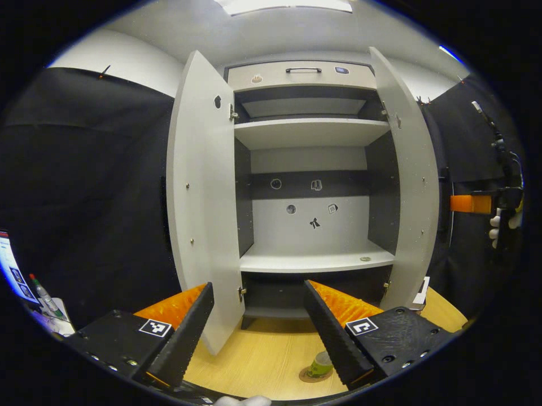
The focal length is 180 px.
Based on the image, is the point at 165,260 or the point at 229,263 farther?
the point at 165,260

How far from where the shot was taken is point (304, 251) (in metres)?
0.608

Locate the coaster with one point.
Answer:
[312, 376]

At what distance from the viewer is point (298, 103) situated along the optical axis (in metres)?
0.572

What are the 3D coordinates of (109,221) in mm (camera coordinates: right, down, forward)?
(-769, 101, 606)

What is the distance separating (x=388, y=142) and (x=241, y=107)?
516 mm

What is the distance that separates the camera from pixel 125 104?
57.1 cm

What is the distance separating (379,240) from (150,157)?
47.51 inches

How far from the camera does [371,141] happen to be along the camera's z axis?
56.8 centimetres

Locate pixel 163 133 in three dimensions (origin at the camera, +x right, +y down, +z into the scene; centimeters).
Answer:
(-65.6, -49.8, 89.8)

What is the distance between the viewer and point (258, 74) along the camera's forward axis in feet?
1.464

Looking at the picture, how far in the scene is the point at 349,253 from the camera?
0.553 m

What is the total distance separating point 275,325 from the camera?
1.826ft

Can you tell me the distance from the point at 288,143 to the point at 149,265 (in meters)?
1.038

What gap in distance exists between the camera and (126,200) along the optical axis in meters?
0.707

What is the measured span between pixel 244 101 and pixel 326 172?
0.444m

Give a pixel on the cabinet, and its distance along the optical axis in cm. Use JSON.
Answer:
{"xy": [312, 141], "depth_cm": 62.6}

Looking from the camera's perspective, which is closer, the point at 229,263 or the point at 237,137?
the point at 229,263

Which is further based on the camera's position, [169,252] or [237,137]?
[169,252]
